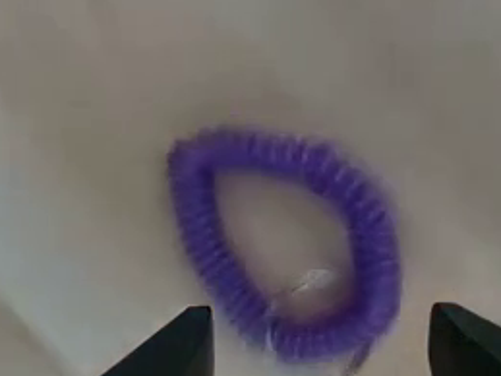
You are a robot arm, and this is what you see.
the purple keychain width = 4.5 centimetres
